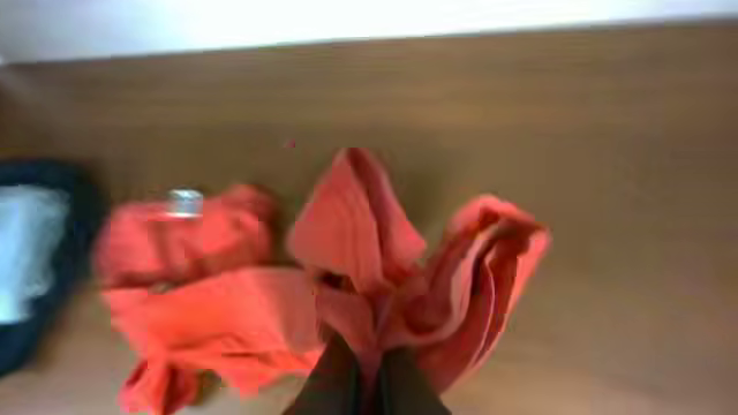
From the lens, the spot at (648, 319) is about 342 millimeters away.
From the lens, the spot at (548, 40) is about 477 millimeters away.
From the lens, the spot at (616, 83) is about 433 millimeters away.
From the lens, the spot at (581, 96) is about 438 millimeters away.
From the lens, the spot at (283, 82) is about 569 millimeters away.
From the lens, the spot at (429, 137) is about 470 millimeters away.
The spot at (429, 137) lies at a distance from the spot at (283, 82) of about 251 millimeters.
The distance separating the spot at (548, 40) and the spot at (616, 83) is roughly 101 millimeters.
